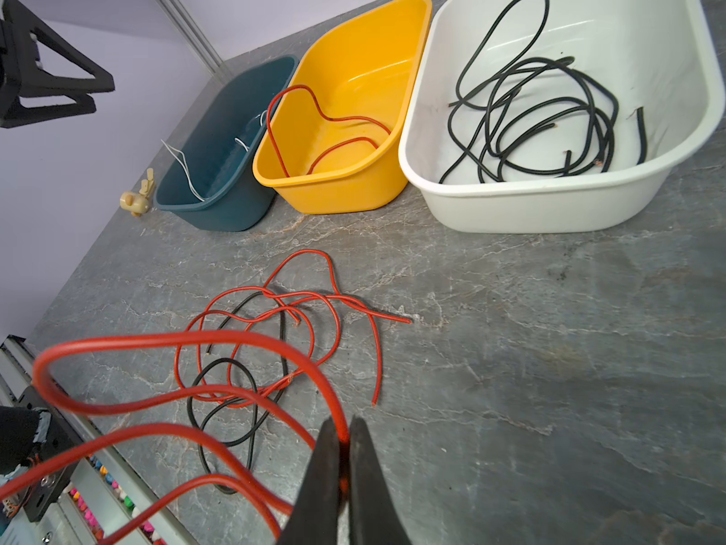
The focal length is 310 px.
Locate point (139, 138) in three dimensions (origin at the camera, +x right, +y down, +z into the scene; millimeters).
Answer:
(-507, -285, 648)

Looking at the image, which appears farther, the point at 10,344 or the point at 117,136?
the point at 117,136

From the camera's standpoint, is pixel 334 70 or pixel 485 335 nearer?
pixel 485 335

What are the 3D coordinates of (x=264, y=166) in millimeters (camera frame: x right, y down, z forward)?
(-104, -105, 312)

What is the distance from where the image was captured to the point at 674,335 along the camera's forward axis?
0.576 feet

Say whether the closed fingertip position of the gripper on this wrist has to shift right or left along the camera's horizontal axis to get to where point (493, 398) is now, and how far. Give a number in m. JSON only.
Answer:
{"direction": "right", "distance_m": 0.086}

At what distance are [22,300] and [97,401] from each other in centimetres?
38.3

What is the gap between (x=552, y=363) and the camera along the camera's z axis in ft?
0.62

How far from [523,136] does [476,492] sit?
24.5cm

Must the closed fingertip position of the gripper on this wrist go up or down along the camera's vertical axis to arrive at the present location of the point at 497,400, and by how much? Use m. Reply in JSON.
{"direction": "down", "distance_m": 0.024}

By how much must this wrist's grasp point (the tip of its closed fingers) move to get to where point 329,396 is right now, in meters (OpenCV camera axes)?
(-0.002, -0.013, -0.006)

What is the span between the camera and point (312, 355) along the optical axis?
25.6cm

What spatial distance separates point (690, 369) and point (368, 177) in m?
0.22

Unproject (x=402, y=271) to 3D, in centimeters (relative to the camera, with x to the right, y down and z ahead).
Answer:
(3.2, -0.1, 25.7)

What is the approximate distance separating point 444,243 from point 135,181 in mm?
718

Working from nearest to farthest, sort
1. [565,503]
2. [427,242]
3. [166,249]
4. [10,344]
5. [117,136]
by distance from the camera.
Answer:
[565,503], [427,242], [166,249], [10,344], [117,136]

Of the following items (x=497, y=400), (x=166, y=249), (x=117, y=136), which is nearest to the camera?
(x=497, y=400)

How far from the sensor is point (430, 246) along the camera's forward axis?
25.7 cm

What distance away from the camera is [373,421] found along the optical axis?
0.21m

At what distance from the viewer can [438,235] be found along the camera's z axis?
25.9 cm

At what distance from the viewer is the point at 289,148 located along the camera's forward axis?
0.35 meters

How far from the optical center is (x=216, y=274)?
358 millimetres

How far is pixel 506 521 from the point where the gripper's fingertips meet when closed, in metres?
0.13

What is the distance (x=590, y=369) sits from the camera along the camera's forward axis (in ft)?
0.60

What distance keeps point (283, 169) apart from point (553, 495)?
12.96 inches

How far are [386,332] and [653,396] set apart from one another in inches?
5.86
